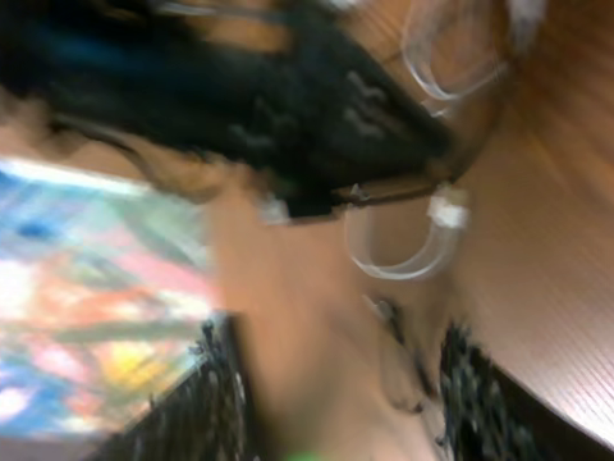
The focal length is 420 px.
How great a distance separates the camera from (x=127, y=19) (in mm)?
177

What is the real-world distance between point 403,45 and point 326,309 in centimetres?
24.1

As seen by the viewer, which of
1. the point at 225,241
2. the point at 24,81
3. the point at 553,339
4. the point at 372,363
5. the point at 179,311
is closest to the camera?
the point at 24,81

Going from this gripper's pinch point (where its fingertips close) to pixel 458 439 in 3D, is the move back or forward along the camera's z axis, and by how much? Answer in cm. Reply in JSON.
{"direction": "back", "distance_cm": 2.6}

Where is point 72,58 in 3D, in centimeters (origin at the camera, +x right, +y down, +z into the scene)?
(-9.3, -6.9, 16.8)

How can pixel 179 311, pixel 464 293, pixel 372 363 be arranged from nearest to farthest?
pixel 464 293 < pixel 372 363 < pixel 179 311

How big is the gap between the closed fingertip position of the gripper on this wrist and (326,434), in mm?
295

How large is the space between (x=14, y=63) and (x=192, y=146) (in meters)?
0.073

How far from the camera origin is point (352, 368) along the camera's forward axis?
0.339 metres

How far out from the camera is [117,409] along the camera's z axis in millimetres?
1285

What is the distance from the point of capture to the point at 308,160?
0.186 metres

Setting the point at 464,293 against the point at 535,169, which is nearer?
the point at 535,169

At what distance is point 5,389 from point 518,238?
131.0 cm

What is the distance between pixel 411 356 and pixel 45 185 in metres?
0.761

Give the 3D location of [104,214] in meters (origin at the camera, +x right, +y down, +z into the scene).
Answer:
(-0.407, -0.032, 0.852)

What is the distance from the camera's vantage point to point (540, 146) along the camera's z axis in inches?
8.89

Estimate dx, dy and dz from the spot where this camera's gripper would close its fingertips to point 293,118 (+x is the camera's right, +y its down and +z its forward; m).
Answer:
(-0.009, -0.082, 0.081)

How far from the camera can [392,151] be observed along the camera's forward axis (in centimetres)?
19.4

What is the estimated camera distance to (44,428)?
4.071 feet

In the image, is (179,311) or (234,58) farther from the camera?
(179,311)

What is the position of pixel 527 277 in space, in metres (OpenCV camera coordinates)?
(0.121, 0.025, 0.220)

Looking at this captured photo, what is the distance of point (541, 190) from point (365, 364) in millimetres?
184

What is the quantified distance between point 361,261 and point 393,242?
1.60 inches

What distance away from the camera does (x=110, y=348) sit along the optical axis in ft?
3.643

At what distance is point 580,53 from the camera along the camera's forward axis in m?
0.214

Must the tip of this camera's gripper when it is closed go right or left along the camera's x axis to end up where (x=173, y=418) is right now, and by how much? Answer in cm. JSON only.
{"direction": "left", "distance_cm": 2.6}

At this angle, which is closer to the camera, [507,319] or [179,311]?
[507,319]
